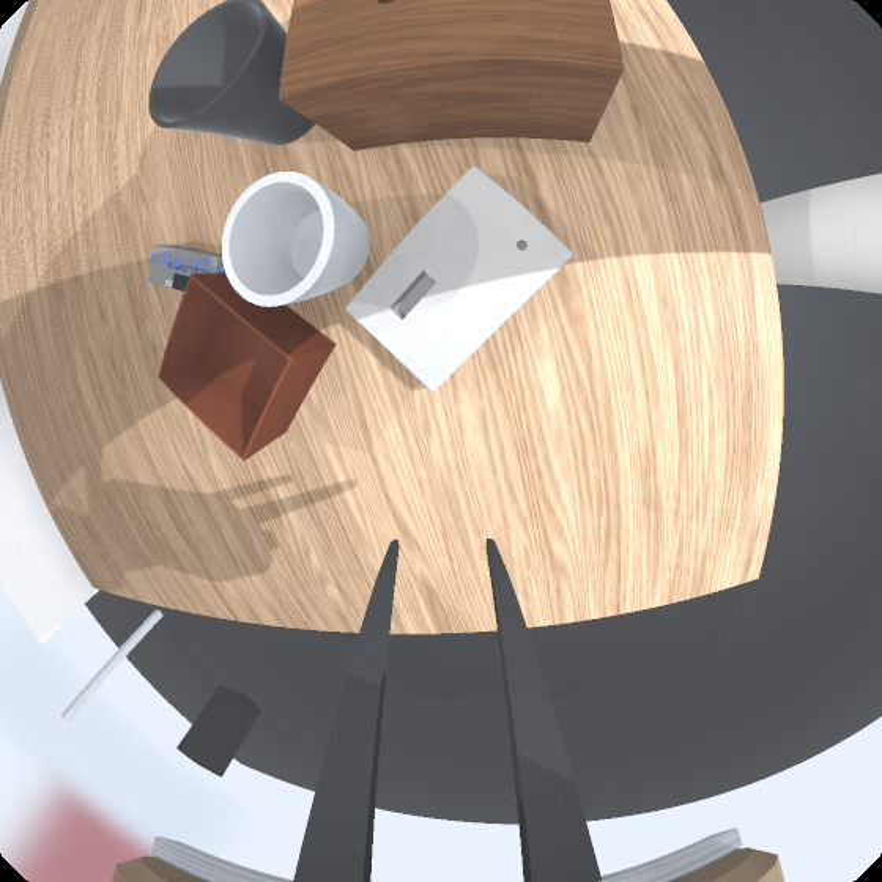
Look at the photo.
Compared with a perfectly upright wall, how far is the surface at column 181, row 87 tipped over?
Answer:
8 deg
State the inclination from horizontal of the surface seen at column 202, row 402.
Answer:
90 deg
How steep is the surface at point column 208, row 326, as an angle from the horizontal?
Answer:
90 deg
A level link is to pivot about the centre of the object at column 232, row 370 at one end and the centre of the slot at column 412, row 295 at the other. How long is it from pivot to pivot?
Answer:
10.1 centimetres
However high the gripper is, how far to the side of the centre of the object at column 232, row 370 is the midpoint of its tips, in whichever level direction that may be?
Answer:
13.5 centimetres
